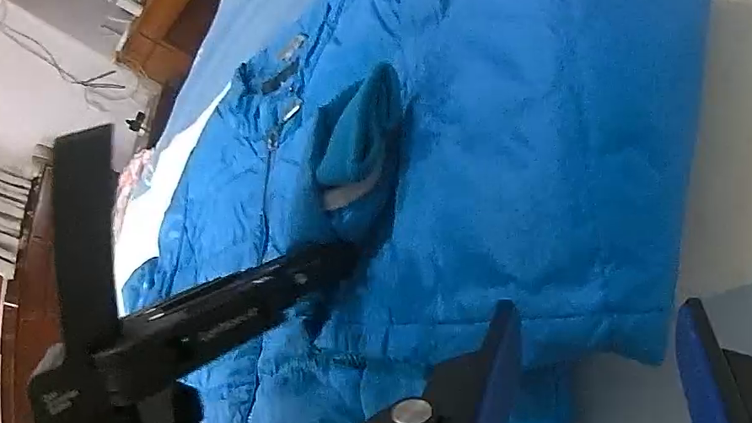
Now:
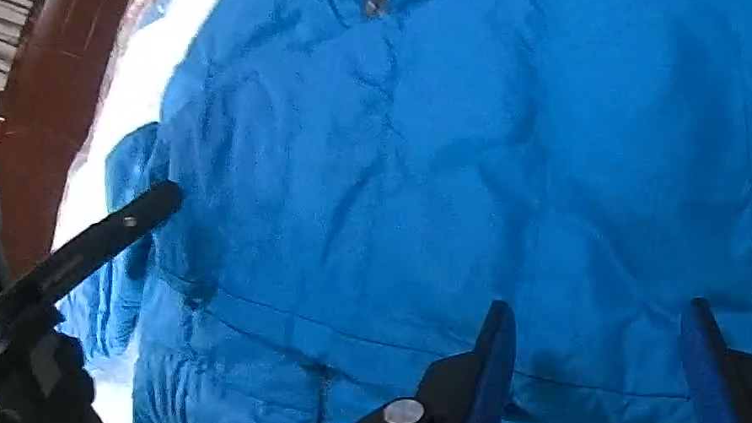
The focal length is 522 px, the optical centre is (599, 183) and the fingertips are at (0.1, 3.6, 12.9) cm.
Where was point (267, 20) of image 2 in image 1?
[218, 166]
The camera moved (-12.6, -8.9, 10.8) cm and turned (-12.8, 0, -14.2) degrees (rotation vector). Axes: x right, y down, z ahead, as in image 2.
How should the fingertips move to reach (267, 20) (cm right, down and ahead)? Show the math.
Same point in image 1: (218, 166)
Lens distortion: too large to triangulate
Depth ~ 25.1 cm
Right of the camera ~ -19.6 cm
Down from the camera ~ -9.6 cm
From the fingertips = (right, down, depth) - fingertips = (-19.6, -9.6, 25.1) - (0.1, 3.6, 12.9) = (-19.7, -13.2, 12.2) cm
If I closed now, would that point be between the fingertips? no
